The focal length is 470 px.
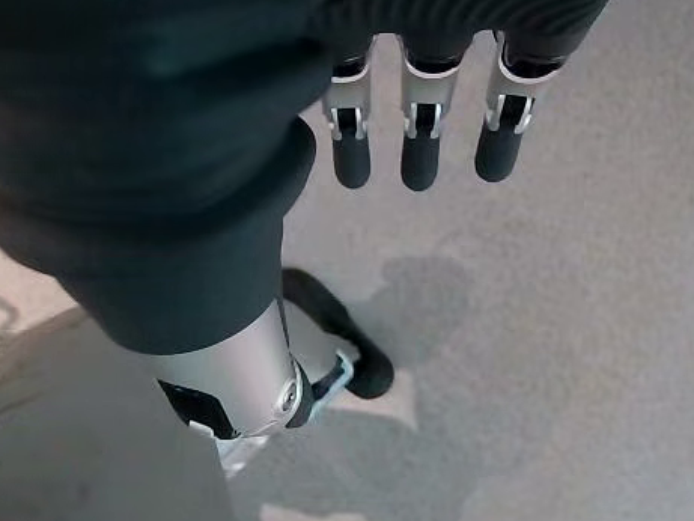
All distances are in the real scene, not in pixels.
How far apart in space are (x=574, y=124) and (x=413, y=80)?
468 millimetres

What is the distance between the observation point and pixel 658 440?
493 mm

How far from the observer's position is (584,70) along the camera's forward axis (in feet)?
1.801

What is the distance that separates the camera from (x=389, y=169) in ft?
1.867

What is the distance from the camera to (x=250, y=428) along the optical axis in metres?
0.143

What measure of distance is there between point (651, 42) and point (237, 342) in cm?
63.3

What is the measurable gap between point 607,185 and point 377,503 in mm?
445

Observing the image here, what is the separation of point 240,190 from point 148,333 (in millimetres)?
39

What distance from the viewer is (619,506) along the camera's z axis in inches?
19.34

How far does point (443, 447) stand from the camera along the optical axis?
0.525 metres

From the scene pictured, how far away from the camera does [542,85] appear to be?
5.26 inches

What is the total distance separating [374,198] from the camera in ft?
1.864

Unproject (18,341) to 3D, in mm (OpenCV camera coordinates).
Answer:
(-127, 32, 191)

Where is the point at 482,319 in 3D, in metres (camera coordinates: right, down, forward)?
(0.155, 0.068, 0.534)

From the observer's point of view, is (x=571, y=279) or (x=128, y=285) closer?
(x=128, y=285)

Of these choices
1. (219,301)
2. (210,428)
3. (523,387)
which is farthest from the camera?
(523,387)

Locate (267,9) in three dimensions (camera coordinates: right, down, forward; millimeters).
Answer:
(-9, -29, 58)

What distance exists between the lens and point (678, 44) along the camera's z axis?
0.538 meters

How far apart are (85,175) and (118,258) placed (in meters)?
0.017

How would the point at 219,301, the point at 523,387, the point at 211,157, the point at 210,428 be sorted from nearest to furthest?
the point at 211,157
the point at 219,301
the point at 210,428
the point at 523,387

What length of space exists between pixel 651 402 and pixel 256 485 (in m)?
0.453

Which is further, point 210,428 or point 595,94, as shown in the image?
point 595,94

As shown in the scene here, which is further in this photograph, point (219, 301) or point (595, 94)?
point (595, 94)
